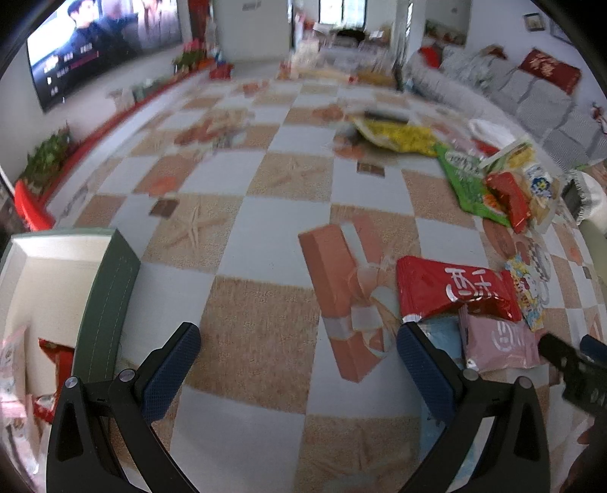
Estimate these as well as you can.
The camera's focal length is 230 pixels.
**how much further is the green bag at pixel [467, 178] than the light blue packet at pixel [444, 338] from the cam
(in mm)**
About 79 millimetres.

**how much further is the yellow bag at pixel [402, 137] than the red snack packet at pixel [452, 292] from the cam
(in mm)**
About 105 millimetres.

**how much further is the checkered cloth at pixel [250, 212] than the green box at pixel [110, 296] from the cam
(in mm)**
About 59 millimetres.

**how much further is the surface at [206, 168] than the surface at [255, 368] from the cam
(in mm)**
About 85 millimetres.

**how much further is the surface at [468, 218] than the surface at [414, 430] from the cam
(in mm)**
About 75 millimetres.

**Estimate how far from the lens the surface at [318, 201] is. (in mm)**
About 161 millimetres.

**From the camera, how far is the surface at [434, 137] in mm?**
About 222 millimetres.

